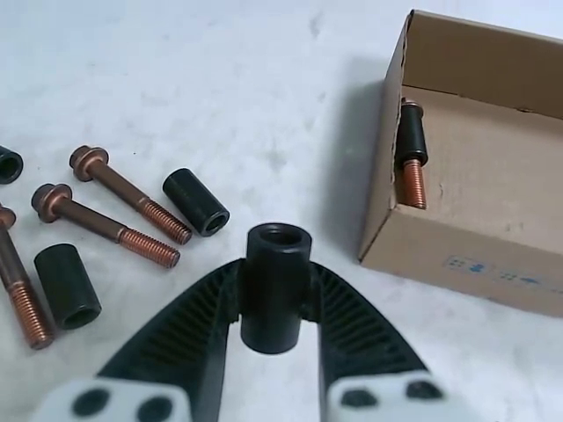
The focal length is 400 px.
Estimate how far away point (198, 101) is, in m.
0.238
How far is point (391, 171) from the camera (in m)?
0.157
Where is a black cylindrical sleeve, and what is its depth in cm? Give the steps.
Location: (277, 294)
Opposite edges: (260, 351), (285, 224)
Size in pixels = sqrt((285 - 260)**2 + (351 - 224)**2) = 129 px
Physical size ~ 4.1 cm
Distance = focal length * physical size / size in pixels = 400 * 4.1 / 129 = 12.7 cm
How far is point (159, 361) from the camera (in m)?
0.085
